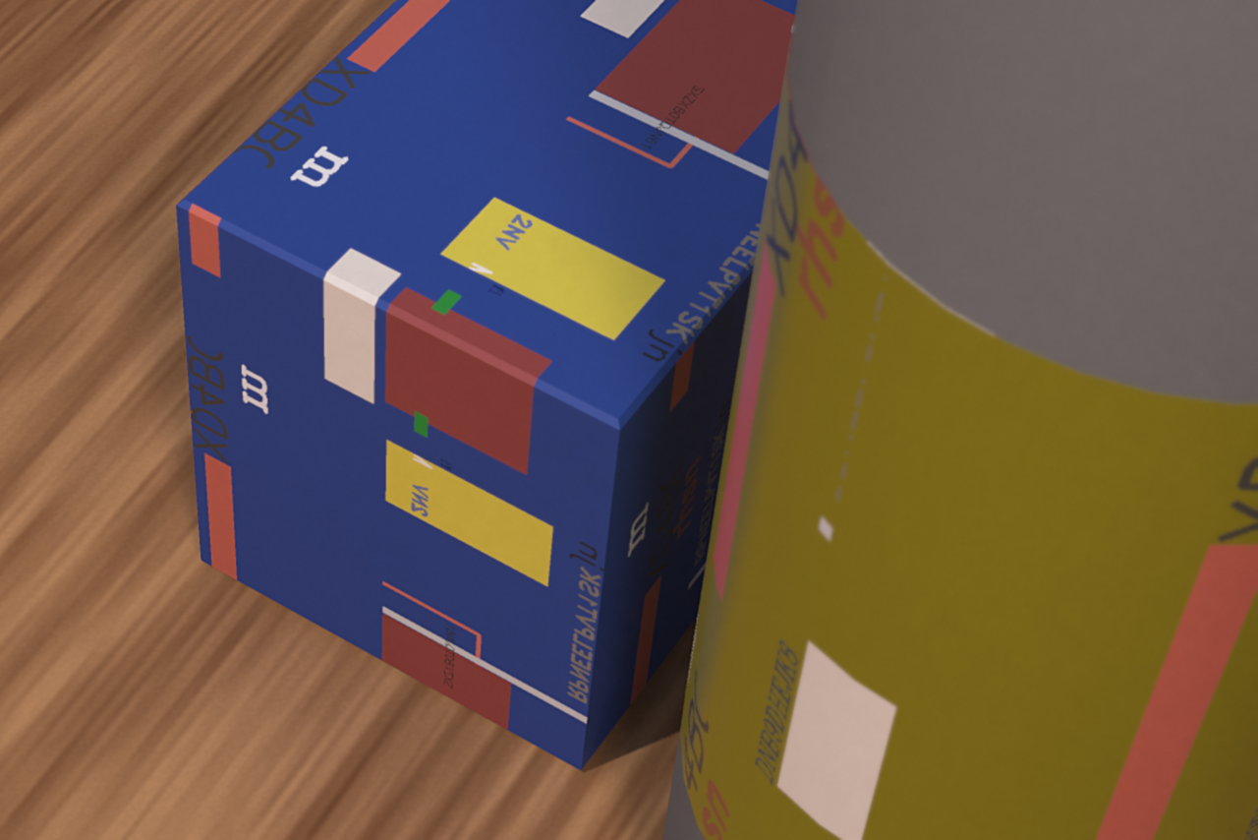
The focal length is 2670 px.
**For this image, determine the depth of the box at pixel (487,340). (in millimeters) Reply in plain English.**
Its depth is about 328 millimetres.

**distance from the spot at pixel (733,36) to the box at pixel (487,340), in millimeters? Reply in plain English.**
Looks like 68 millimetres.

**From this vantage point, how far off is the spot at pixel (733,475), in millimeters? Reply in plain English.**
About 287 millimetres.

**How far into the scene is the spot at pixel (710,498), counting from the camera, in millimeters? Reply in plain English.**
Depth: 372 millimetres.

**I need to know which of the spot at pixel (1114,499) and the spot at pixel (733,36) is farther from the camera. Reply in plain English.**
I'd go with the spot at pixel (733,36).

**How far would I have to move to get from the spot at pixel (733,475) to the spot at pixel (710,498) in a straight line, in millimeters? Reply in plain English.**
I'd say 86 millimetres.

